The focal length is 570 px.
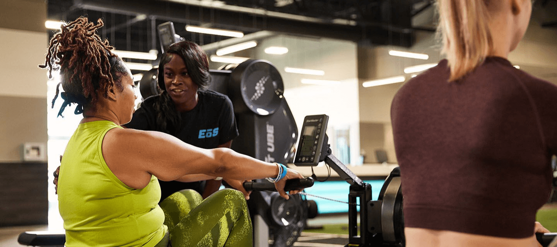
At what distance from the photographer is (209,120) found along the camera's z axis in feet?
8.79

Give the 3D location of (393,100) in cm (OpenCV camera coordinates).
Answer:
(24, -5, 116)

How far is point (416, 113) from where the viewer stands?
42.8 inches

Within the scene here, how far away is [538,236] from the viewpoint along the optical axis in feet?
4.86

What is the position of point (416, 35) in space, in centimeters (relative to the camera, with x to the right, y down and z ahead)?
(287, -183, 1181)

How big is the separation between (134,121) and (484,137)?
1.81 m

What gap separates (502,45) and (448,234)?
0.36 m

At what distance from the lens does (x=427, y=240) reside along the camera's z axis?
3.56 feet

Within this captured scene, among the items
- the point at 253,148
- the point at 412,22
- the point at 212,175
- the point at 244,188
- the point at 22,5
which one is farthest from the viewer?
the point at 412,22

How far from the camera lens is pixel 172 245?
1.75 m

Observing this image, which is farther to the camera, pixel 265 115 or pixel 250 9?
pixel 250 9

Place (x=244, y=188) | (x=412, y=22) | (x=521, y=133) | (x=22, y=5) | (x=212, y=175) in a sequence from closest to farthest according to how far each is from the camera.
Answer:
(x=521, y=133) → (x=212, y=175) → (x=244, y=188) → (x=22, y=5) → (x=412, y=22)

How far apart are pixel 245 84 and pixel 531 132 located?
2416 mm

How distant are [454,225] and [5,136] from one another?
267 inches

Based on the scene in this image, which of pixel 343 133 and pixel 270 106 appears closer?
pixel 270 106

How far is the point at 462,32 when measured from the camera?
1.02m

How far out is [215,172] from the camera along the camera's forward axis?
163 centimetres

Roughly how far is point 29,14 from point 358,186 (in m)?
6.21

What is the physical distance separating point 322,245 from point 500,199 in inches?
160

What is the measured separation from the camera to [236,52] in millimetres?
10148

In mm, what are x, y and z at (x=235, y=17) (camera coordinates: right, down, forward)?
(-751, -1850, 9891)

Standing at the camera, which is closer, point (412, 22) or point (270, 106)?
point (270, 106)

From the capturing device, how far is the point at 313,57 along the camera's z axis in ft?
36.3
